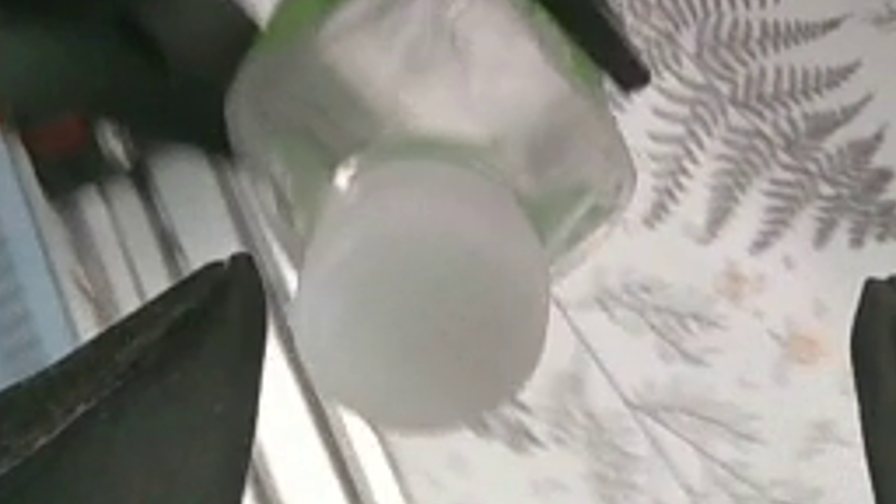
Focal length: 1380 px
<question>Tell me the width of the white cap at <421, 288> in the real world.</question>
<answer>3.2 cm</answer>
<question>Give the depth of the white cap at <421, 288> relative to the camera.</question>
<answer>17.2 cm</answer>
